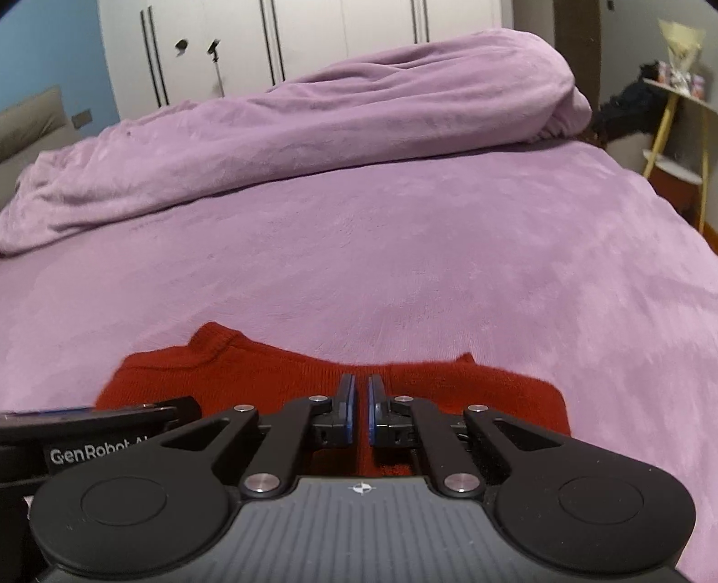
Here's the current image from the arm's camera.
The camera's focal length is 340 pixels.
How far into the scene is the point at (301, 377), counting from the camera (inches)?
6.2

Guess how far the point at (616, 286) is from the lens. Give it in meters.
0.202

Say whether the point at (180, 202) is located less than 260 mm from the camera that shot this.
Nope

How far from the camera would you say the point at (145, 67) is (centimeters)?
146.8

